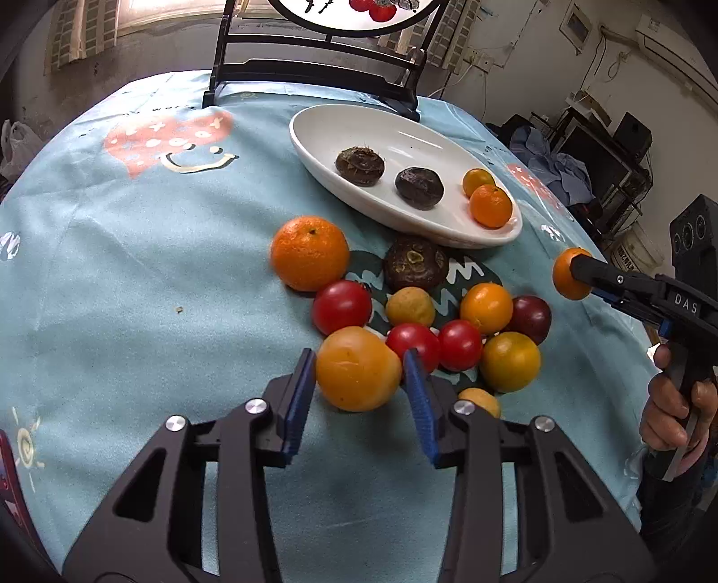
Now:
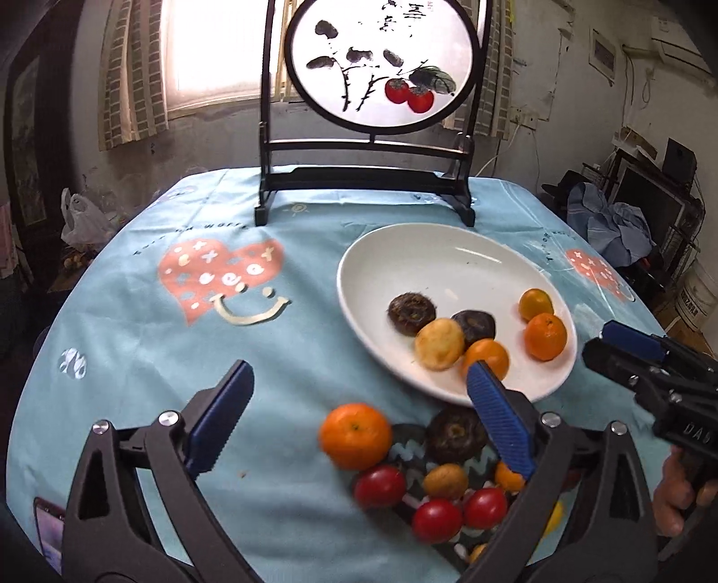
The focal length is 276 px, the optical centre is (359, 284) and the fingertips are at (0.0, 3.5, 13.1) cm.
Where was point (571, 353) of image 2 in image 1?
[516, 225]
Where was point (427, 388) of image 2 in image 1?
[383, 204]
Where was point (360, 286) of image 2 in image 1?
[309, 140]
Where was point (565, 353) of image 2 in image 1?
[510, 225]
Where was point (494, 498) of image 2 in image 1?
[468, 332]
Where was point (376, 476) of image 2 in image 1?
[335, 290]
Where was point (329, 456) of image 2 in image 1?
[281, 278]
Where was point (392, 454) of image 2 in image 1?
[350, 278]
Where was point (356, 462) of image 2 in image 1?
[313, 274]
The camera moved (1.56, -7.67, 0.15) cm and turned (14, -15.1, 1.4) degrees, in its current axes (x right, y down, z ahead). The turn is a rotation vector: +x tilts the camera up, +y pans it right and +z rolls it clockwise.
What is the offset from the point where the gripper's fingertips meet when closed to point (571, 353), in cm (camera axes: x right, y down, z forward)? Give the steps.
Same point in image 1: (516, 225)
Lens distortion: too large to triangulate
Depth ≈ 19.6 cm
Right of the camera ≈ 19.9 cm
Down from the camera ≈ 6.5 cm
From the fingertips = (right, down, depth) - fingertips = (19.9, 6.5, 19.6) - (0.0, 3.5, 13.1) = (19.9, 3.0, 6.5) cm
Is that point where the fingertips would close? no
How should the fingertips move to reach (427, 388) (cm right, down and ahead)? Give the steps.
Same point in image 1: (383, 204)
Lens distortion: too large to triangulate
Depth ≈ 16.6 cm
Right of the camera ≈ 4.4 cm
Down from the camera ≈ 6.7 cm
From the fingertips = (right, down, depth) - fingertips = (4.4, 6.7, 16.6) - (0.0, 3.5, 13.1) = (4.4, 3.2, 3.5) cm
Is that point where the fingertips would close? no
